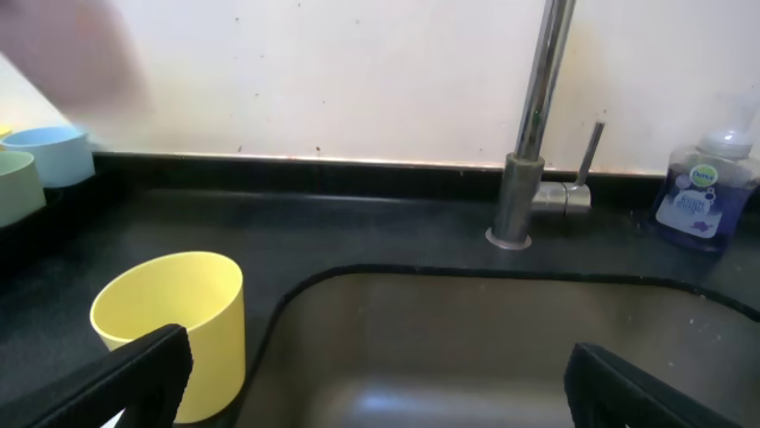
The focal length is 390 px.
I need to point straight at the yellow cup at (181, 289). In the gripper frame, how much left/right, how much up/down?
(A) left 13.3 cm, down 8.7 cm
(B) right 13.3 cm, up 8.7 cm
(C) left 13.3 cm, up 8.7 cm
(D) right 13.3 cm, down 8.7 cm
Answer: A
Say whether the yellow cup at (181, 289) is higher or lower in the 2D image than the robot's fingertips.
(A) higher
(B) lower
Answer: A
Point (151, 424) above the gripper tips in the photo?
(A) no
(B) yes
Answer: A
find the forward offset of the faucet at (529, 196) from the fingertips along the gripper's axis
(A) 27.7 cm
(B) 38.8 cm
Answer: A
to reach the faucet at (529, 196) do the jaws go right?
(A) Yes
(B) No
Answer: A
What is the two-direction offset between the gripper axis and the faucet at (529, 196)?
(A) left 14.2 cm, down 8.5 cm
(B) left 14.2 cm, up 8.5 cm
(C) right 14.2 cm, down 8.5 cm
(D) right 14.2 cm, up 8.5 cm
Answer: C
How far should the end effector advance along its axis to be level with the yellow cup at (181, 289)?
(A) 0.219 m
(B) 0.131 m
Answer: B
